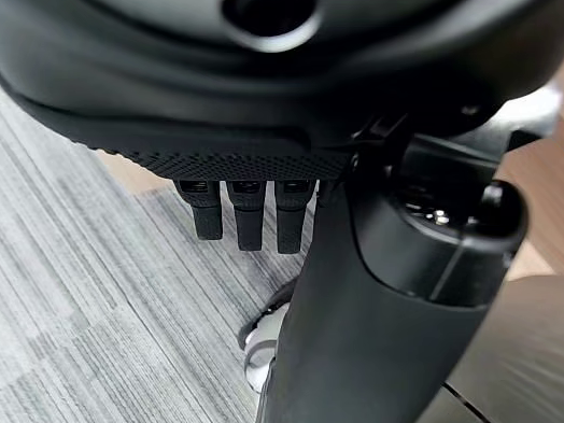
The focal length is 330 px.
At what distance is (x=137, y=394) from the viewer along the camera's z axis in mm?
512

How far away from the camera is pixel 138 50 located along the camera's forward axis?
0.05 meters

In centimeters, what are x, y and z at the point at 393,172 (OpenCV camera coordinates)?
(2.1, -0.7, 6.2)

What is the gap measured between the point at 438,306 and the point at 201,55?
0.186ft

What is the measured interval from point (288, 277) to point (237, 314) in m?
0.11

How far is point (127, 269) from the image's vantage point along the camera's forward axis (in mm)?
566

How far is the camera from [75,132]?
2.51 inches

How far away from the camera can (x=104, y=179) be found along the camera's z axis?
2.008 ft

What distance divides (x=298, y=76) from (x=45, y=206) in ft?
2.26

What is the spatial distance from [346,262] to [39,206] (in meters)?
0.69

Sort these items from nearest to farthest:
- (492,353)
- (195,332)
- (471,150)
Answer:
1. (471,150)
2. (492,353)
3. (195,332)

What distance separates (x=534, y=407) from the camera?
3.51 inches

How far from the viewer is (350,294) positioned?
6.5 centimetres

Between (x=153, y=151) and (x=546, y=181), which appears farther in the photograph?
(x=546, y=181)

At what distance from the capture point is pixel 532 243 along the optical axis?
0.55m

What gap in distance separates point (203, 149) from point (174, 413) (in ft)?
1.91

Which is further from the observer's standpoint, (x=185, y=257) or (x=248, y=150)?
(x=185, y=257)

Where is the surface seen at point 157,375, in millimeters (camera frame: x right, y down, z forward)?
(-207, 273, 522)

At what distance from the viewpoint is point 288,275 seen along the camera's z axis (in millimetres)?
588

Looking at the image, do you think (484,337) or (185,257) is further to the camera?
(185,257)

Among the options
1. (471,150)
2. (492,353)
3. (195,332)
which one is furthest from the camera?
(195,332)

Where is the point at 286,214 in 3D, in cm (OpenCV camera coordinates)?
(0.3, 0.2, 15.8)

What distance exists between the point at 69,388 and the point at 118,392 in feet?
0.26
